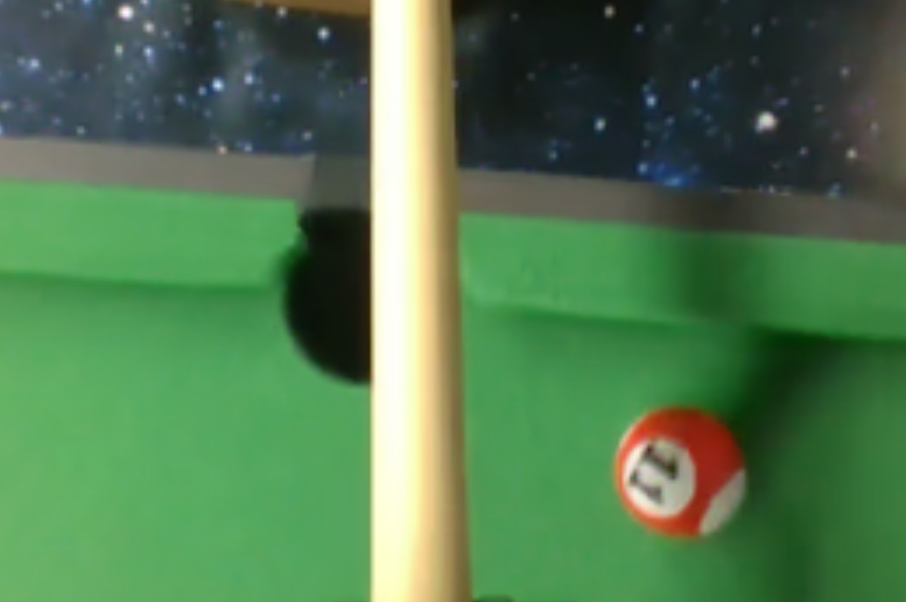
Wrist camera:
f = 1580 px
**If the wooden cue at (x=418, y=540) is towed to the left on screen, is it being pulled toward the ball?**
no

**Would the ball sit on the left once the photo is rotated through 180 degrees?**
yes

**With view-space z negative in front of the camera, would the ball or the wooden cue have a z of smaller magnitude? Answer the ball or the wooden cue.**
the wooden cue

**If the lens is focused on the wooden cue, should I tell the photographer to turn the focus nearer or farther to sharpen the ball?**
farther

